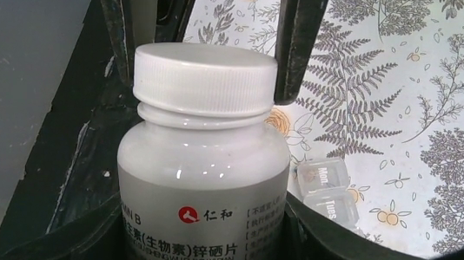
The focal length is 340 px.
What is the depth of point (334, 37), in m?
0.35
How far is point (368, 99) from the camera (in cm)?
32.5
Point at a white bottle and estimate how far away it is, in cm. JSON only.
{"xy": [204, 165], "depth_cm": 8.2}
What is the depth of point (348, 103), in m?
0.33
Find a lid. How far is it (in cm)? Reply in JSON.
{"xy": [191, 79], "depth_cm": 7.8}
